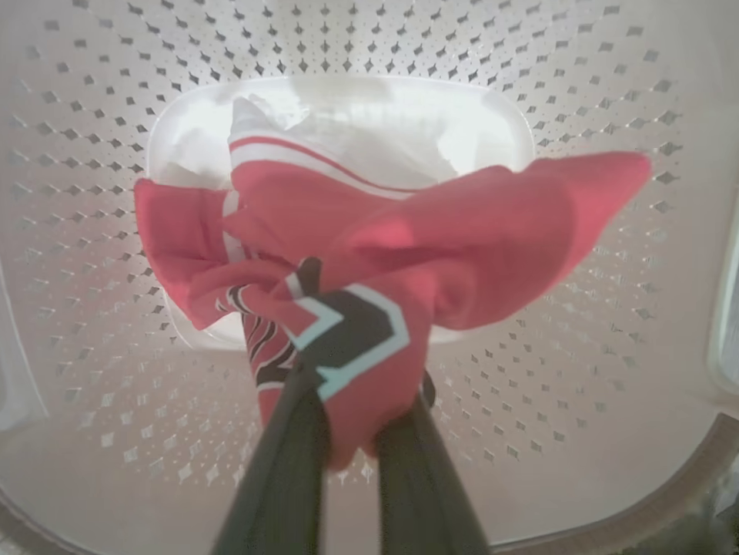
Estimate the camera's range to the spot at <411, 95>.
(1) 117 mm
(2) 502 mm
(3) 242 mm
(3) 242 mm

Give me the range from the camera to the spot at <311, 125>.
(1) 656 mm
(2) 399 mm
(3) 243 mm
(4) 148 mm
(3) 243 mm

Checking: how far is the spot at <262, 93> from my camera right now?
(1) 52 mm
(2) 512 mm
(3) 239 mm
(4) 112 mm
(3) 239 mm

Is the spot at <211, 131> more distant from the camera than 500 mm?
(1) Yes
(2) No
(2) No

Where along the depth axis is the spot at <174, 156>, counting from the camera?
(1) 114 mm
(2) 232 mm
(2) 232 mm

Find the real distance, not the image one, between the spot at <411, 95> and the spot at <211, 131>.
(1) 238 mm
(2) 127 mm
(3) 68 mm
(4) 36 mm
(2) 127 mm

